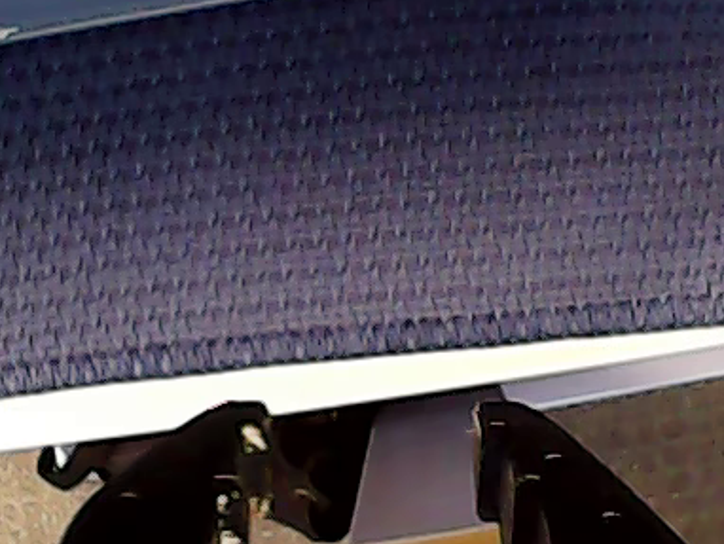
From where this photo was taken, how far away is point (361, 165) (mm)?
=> 285 mm.
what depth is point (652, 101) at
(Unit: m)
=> 0.283 m.
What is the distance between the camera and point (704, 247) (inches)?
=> 11.4 in.
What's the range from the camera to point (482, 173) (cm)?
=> 28.6 cm.
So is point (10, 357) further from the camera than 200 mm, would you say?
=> Yes.
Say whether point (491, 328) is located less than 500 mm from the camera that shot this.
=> Yes.
